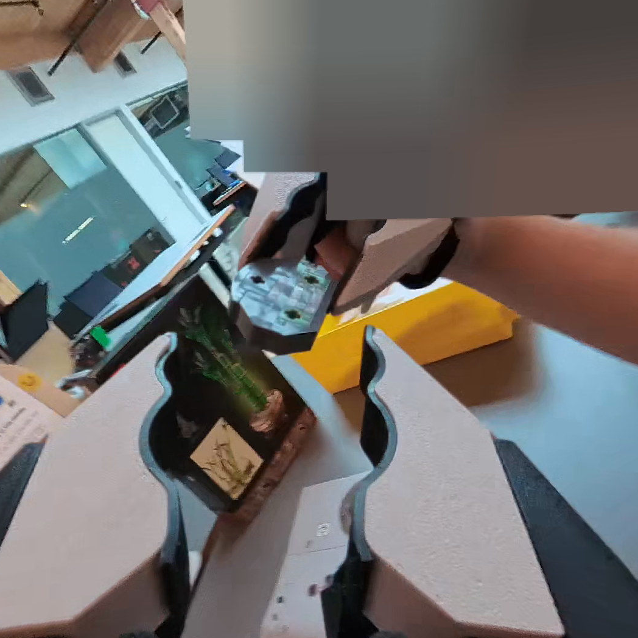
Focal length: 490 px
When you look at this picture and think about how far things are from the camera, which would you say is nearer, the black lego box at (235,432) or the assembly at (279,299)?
The assembly

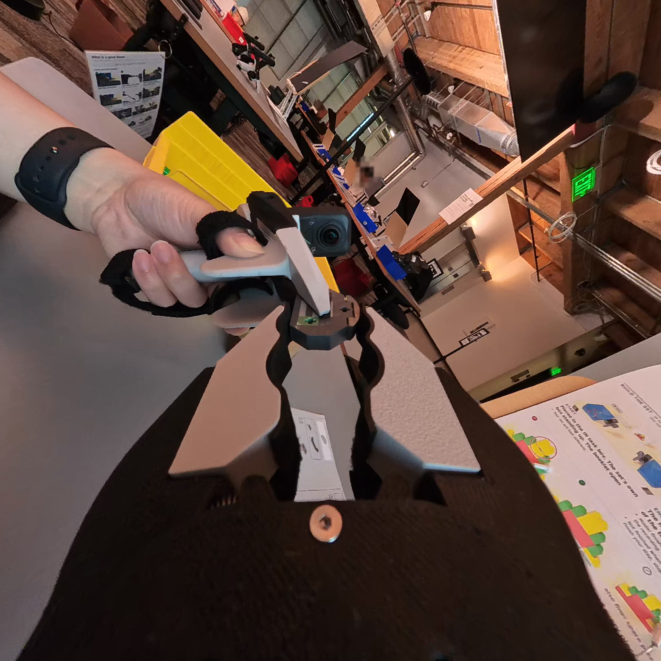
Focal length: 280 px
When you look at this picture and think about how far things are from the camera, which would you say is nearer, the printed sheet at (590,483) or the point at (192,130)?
The printed sheet at (590,483)

